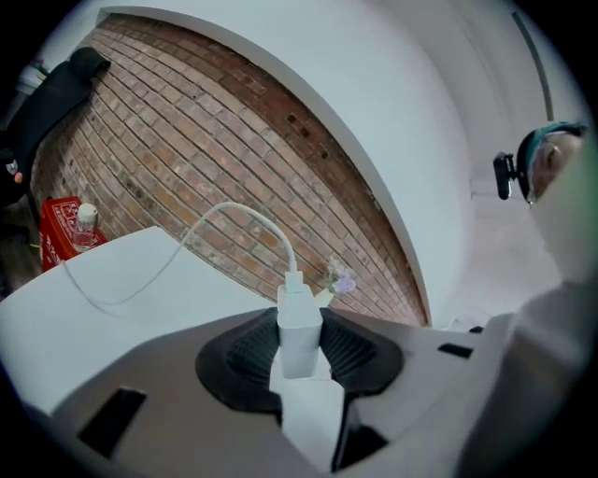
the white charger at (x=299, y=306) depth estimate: 99 mm
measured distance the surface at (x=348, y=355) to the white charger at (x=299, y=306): 47 mm
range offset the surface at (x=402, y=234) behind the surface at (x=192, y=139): 313 mm
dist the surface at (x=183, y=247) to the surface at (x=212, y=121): 472 mm
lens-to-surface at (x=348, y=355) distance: 63 mm
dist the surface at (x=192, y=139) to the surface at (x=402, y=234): 1044 mm
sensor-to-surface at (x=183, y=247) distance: 435 mm
